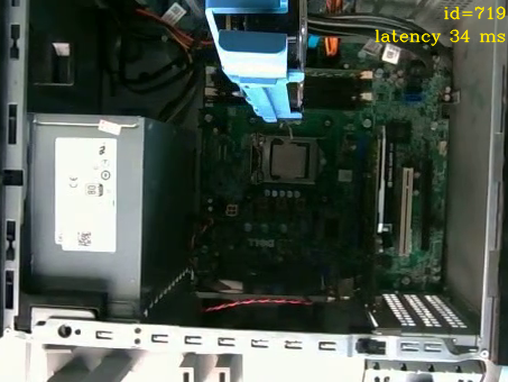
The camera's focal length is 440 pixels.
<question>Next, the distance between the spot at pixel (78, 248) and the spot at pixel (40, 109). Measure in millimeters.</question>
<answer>106</answer>
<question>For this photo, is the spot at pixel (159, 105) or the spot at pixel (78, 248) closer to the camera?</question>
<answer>spot at pixel (78, 248)</answer>
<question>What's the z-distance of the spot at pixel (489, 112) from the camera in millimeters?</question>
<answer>336</answer>
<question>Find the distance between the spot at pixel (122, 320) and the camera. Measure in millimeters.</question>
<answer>310</answer>
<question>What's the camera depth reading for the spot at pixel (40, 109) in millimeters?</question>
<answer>332</answer>
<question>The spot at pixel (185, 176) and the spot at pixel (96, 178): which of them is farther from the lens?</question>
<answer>spot at pixel (185, 176)</answer>
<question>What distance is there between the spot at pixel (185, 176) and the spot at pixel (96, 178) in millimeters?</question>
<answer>117</answer>
